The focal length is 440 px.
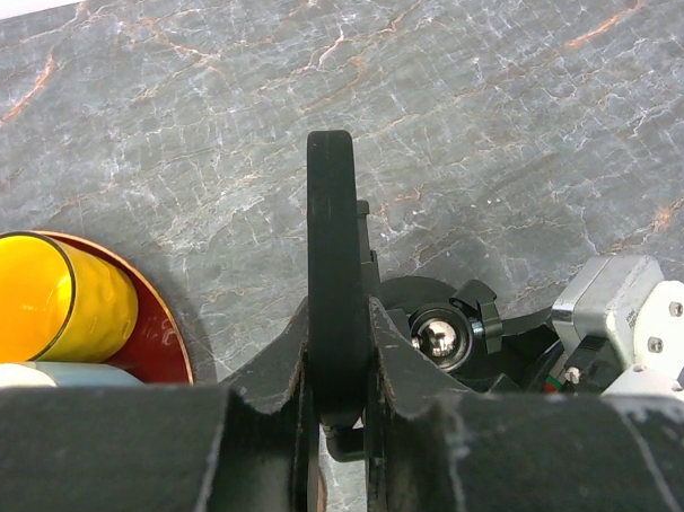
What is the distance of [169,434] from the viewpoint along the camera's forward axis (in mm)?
33

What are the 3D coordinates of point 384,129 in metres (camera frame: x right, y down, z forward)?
(0.036, -0.108, 0.377)

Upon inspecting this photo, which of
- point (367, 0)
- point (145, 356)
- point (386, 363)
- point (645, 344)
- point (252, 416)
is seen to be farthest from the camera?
point (367, 0)

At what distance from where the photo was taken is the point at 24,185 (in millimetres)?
396

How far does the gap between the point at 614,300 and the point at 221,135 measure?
332mm

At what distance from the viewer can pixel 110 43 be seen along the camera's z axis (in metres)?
0.422

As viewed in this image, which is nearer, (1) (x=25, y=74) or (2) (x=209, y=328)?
(2) (x=209, y=328)

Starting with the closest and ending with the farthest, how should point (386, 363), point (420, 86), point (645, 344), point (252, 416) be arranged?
point (252, 416), point (386, 363), point (645, 344), point (420, 86)

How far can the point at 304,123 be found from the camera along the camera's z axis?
1.262 feet

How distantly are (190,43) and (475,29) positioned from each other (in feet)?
0.865

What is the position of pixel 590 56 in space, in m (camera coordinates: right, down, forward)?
(0.216, -0.173, 0.375)

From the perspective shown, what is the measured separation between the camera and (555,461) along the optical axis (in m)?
0.031

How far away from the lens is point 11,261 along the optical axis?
0.298m

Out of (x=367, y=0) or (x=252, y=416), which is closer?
(x=252, y=416)

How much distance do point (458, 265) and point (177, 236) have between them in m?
0.232

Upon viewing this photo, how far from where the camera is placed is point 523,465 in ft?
0.101

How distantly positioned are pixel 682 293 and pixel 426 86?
278mm

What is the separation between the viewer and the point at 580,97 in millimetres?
368

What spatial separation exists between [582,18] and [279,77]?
276 millimetres

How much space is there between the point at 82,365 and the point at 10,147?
0.250 meters

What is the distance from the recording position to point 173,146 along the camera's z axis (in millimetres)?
391

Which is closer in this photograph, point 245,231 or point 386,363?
point 386,363

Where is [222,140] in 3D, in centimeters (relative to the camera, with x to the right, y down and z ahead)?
(-10.4, -10.1, 38.8)
